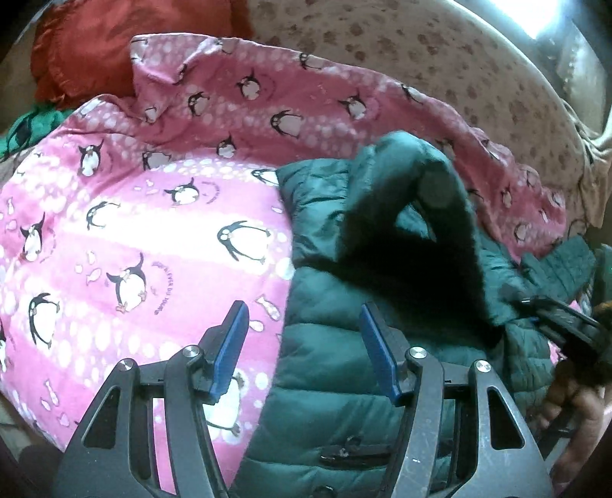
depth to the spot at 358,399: 5.1in
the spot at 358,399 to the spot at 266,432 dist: 2.5in
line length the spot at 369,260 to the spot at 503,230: 17.6in
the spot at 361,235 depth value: 6.8in
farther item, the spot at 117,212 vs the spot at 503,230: The spot at 503,230
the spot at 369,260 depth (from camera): 7.3in
